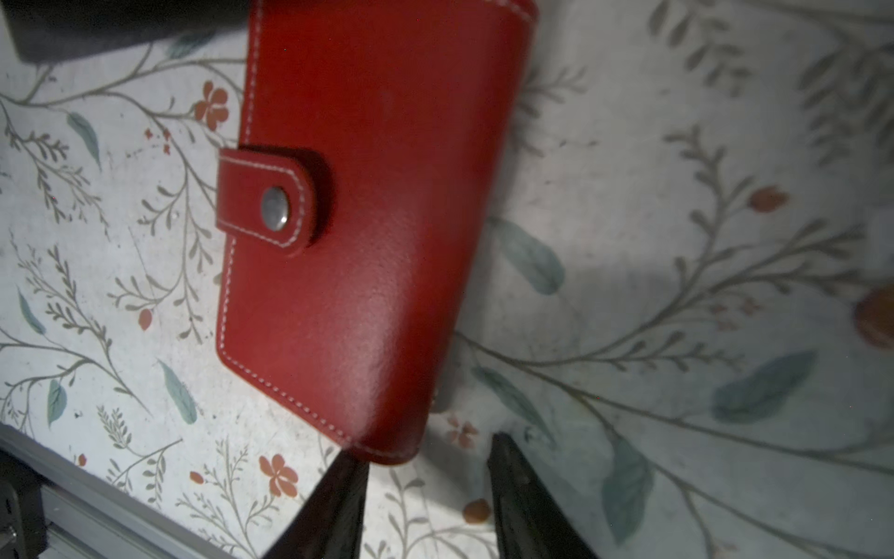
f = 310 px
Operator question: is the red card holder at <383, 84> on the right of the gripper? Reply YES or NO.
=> NO
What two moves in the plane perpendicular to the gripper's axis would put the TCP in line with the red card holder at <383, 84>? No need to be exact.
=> left by 0.01 meters, up by 0.09 meters
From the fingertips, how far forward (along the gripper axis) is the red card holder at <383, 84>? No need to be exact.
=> approx. 0.02 meters
